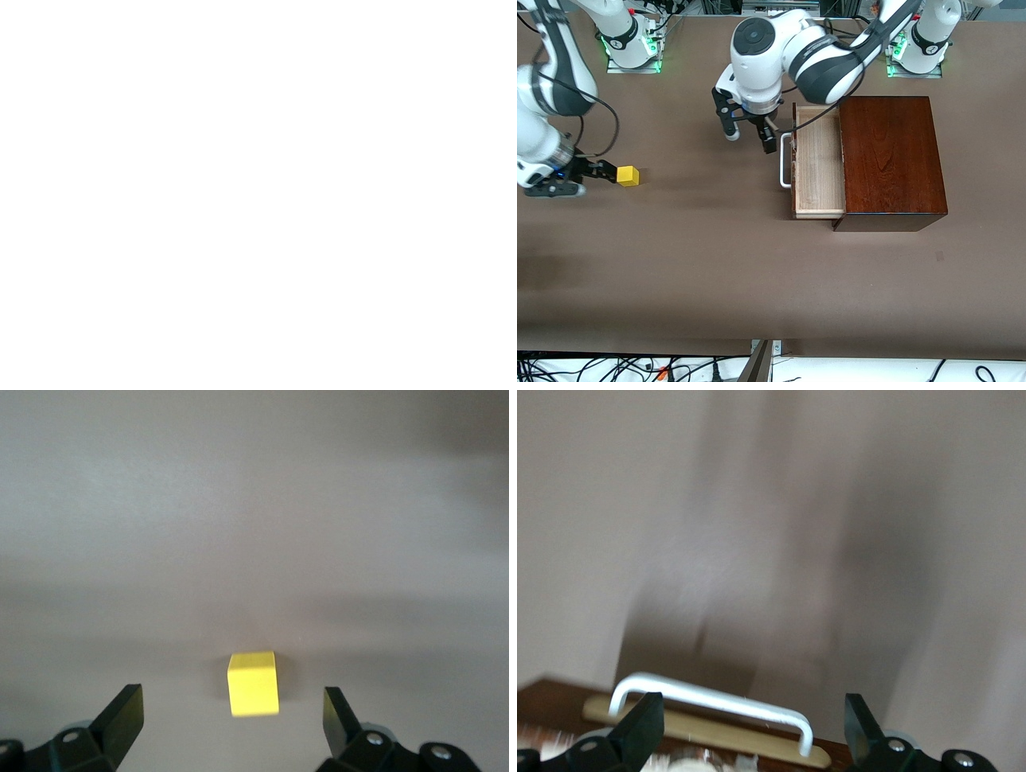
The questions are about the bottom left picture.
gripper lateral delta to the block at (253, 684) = right: 0.009 m
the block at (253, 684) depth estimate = 0.304 m
